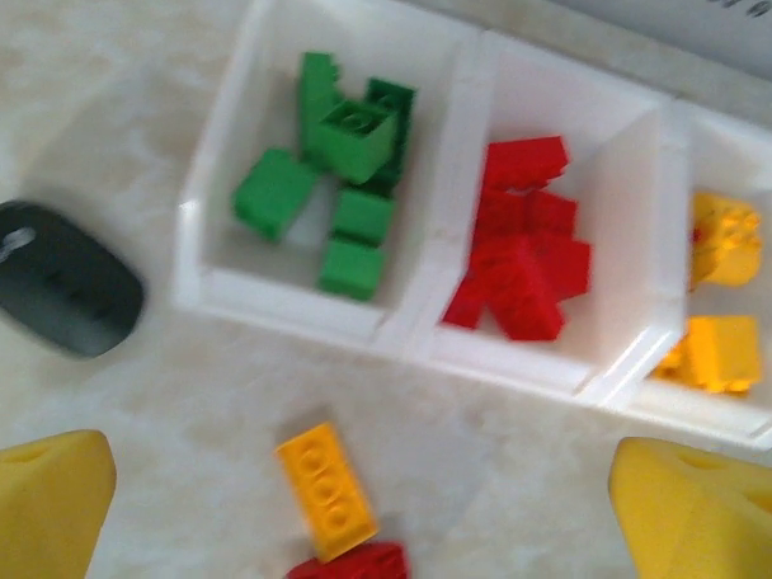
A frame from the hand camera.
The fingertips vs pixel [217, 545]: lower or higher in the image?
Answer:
higher
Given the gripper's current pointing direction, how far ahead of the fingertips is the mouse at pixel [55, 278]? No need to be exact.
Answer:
roughly 15 centimeters
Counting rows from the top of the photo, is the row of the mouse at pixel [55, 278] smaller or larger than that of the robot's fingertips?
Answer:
smaller
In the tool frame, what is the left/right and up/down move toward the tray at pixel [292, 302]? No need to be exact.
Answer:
left: 3 centimeters, then down: 5 centimeters
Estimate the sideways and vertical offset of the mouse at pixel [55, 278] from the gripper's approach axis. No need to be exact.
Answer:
left: 15 centimeters, then down: 4 centimeters
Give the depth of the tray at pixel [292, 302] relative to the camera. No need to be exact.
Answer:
roughly 25 centimeters
